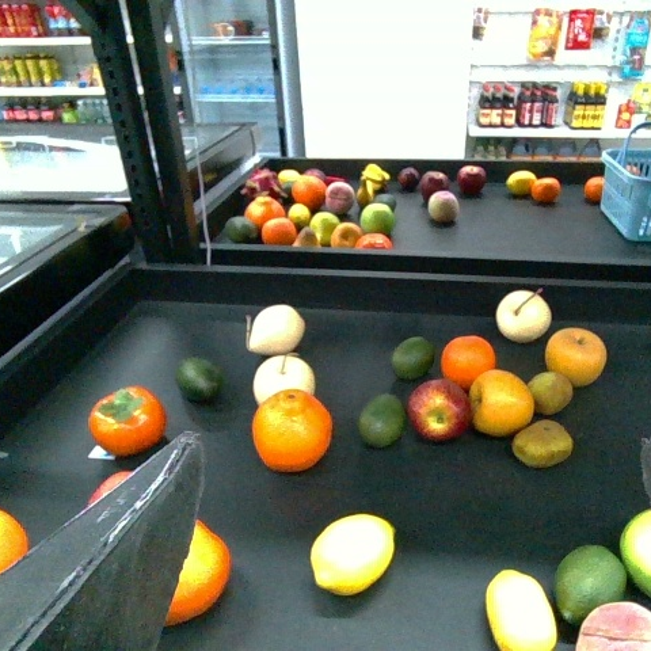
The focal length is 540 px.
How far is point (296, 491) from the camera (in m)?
0.627
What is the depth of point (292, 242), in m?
1.256
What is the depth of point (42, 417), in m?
0.740
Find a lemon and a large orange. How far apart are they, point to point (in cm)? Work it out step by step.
Lemon: at (350, 551), depth ≈ 49.7 cm
Large orange: at (290, 429), depth ≈ 61.8 cm
Offset across the image ≈ 11.7 cm
Depth offset = 61.8 - 49.7 = 12.1 cm
Straight-line distance = sqrt(offset across the image^2 + depth offset^2) = sqrt(11.7^2 + 12.1^2) = 16.8 cm
